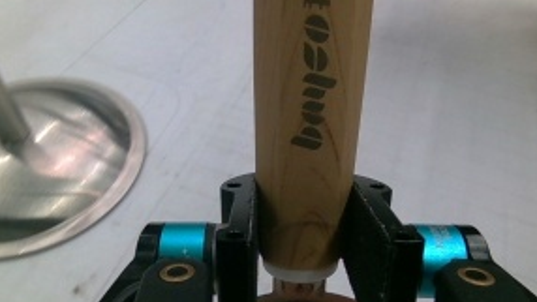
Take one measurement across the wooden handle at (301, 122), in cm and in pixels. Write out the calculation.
Real size ~ 2.0 cm
Edges: (256, 122), (357, 122)
Size in the image = 357 - 256 = 101 px
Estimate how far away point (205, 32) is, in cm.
35.0
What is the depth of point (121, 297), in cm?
6.9
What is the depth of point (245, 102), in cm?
30.0
